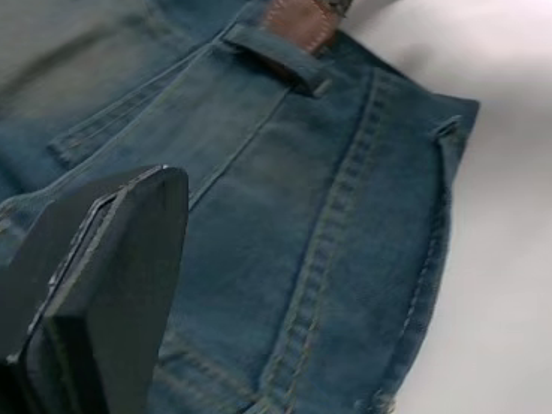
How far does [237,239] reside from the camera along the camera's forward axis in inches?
9.56

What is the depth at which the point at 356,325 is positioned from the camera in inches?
9.29

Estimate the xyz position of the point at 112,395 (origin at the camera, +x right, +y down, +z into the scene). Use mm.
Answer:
(-18, 21, 68)

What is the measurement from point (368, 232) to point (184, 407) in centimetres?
11.4

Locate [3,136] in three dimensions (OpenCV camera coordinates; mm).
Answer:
(-106, -28, 238)

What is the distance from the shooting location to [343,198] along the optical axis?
273 millimetres

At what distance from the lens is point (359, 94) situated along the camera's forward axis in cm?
31.6

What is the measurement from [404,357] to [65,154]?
0.16 metres

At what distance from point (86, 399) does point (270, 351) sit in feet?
0.51

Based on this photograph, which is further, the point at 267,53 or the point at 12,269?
the point at 267,53

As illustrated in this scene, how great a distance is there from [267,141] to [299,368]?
4.33 inches

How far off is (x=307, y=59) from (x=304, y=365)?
161 mm

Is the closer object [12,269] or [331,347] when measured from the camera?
[12,269]

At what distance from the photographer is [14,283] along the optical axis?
65mm

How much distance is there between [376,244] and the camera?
0.26 metres

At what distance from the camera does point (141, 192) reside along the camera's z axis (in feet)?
0.27

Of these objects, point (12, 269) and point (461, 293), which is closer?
point (12, 269)

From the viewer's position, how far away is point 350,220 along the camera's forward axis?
0.27m

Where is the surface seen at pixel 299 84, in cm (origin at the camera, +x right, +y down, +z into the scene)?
(1.2, -6.3, 30.0)

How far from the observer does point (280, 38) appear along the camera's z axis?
0.31 meters

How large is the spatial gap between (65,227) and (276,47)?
9.73 inches

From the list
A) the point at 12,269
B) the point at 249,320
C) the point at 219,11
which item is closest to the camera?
the point at 12,269

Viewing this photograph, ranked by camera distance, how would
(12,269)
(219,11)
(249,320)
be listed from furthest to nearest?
(219,11) > (249,320) > (12,269)
